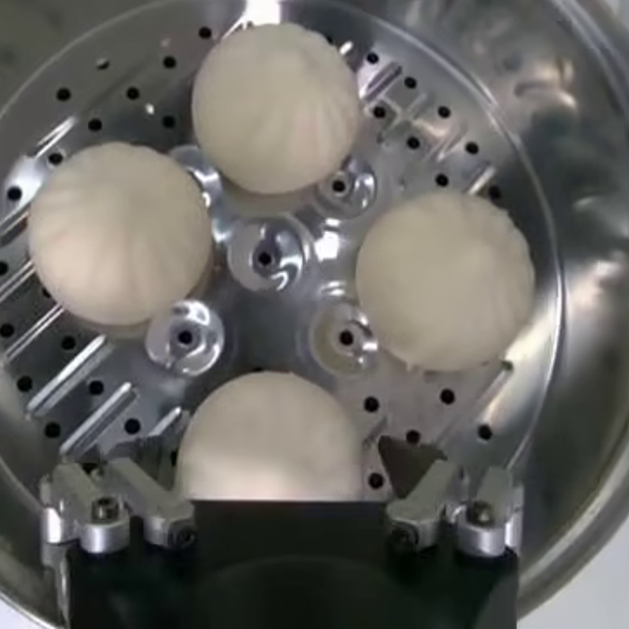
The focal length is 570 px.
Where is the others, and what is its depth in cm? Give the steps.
Pixel: (120, 232)
Opposite edges: (54, 298), (182, 169)
Apparent size = sqrt((182 - 54)^2 + (298 - 169)^2) = 182 px
Physical size: about 7.2 cm
Depth = focal length * physical size / apparent size = 570 * 7.2 / 182 = 22.5 cm
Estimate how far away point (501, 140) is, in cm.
27.3
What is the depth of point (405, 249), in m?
0.223
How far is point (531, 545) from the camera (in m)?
0.178
